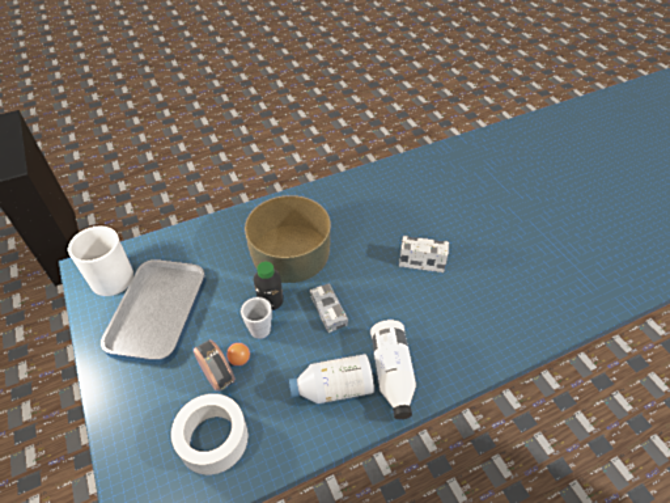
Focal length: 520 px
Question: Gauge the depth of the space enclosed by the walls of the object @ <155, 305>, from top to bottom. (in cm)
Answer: ~1.7cm

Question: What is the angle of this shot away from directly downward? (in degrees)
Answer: ~41°

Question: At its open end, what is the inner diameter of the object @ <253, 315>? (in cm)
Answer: ~4.7cm

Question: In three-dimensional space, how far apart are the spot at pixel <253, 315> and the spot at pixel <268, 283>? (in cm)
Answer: ~7.0cm

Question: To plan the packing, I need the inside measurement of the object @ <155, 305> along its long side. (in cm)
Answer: ~21.0cm

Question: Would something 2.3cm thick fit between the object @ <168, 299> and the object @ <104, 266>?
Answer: no

